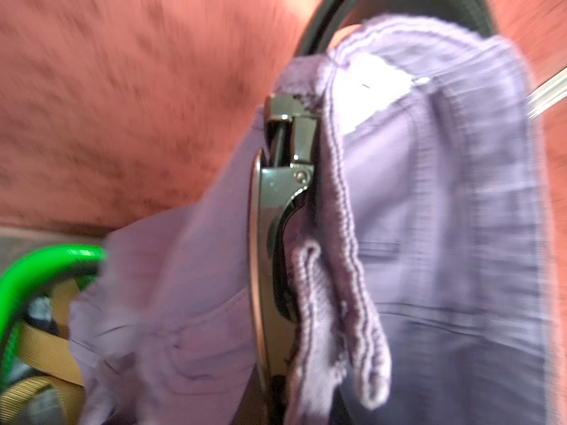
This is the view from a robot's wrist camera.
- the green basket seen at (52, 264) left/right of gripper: Left.
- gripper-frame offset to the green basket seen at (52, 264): 14.0 inches left; 5.4 inches down; 8.6 inches forward.
